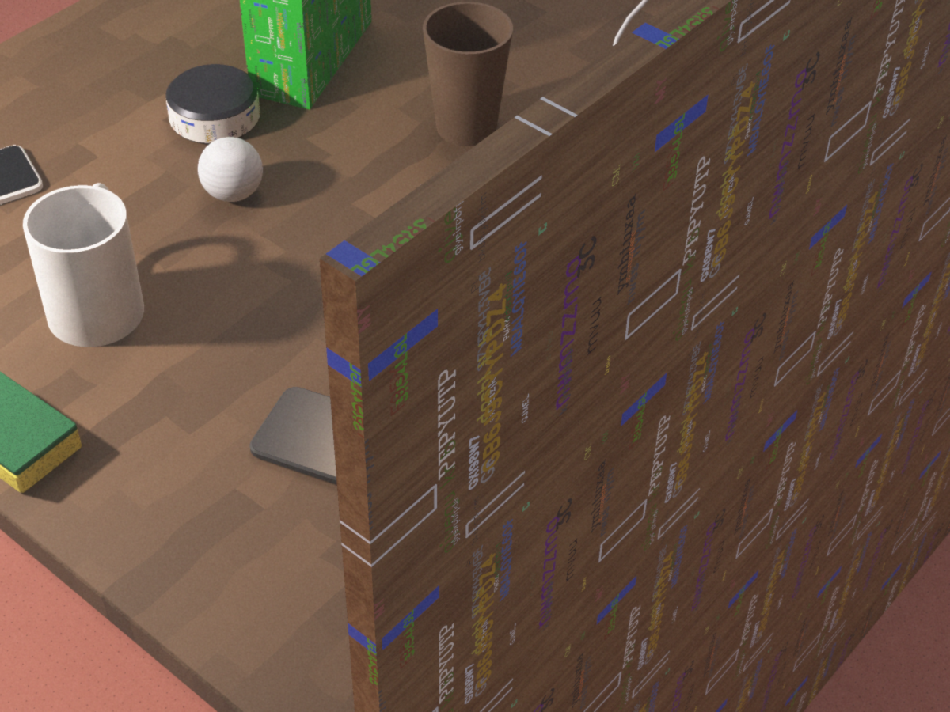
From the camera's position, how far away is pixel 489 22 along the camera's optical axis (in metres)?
1.44

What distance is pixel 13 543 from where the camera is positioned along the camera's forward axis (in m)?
2.00

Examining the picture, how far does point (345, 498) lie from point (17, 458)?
507 mm

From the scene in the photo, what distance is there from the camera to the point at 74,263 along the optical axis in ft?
3.99

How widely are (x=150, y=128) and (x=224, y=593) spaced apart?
21.36 inches

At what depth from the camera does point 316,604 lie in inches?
43.80

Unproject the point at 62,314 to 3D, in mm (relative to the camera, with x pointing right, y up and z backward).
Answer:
(-329, 33, -1260)

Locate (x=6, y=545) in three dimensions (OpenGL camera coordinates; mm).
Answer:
(-594, -241, -2002)

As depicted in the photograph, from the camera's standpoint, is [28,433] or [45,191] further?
[45,191]

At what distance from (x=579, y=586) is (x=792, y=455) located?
0.31 m

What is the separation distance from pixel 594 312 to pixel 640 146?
9.8 cm

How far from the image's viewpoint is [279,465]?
1.20 meters

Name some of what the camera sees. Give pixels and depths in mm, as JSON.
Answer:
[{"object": "mug", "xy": [88, 278], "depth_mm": 1230}, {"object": "ball", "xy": [229, 169], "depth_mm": 1369}]

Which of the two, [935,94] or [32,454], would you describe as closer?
[935,94]

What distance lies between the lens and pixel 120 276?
125.1 centimetres

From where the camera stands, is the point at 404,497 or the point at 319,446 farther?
the point at 319,446

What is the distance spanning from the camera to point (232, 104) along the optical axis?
4.762 feet

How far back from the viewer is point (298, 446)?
1.20 metres
